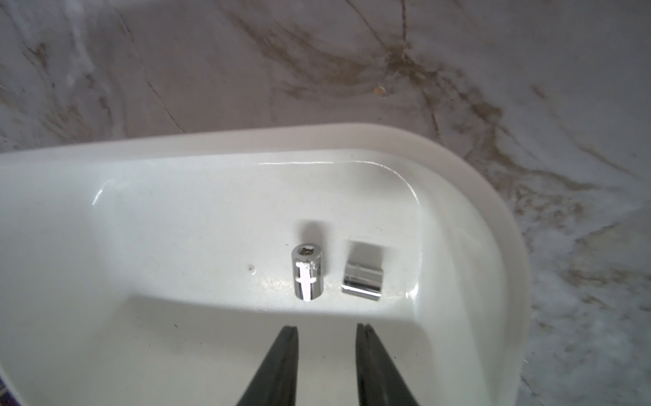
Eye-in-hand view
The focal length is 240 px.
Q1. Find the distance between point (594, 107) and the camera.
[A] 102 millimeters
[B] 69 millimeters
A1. [A] 102 millimeters

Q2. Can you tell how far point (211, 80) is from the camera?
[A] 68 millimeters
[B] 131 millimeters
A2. [B] 131 millimeters

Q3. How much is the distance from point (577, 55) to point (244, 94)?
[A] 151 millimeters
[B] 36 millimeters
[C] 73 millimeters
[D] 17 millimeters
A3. [A] 151 millimeters

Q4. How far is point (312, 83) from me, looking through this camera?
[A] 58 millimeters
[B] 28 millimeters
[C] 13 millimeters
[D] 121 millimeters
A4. [D] 121 millimeters

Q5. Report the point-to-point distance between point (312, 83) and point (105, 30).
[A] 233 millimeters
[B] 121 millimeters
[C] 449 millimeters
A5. [B] 121 millimeters

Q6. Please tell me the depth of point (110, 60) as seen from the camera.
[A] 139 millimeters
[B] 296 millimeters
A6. [A] 139 millimeters

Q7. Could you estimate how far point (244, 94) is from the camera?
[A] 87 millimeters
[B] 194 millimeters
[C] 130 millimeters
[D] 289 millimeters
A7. [C] 130 millimeters

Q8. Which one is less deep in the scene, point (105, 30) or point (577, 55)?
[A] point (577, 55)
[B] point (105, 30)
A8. [A] point (577, 55)

